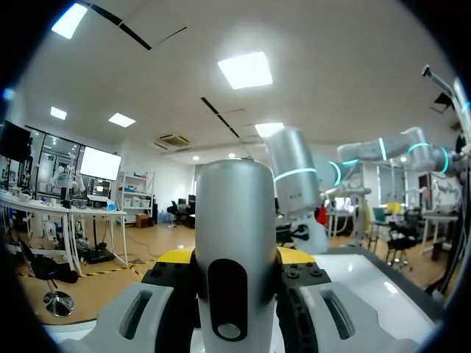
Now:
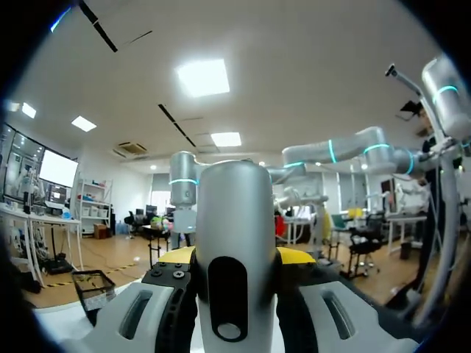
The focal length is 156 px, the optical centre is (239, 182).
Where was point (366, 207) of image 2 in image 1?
[404, 201]
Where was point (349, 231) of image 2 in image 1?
[389, 225]
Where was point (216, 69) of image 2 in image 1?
[257, 61]
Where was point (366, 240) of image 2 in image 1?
[403, 236]
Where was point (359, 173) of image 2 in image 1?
[399, 166]
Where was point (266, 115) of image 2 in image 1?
[309, 106]
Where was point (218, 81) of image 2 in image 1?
[260, 73]
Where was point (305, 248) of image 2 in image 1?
[345, 241]
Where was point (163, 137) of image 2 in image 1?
[206, 129]
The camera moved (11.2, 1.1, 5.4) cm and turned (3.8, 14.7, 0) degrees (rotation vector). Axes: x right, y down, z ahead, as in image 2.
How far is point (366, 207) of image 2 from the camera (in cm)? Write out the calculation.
Same point in image 1: (404, 201)
Lens distortion: too large to triangulate
Depth by eye ≈ 388.5 cm
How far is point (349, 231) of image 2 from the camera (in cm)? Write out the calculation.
Same point in image 1: (389, 225)
Lens distortion: too large to triangulate
Depth by eye ≈ 158.1 cm
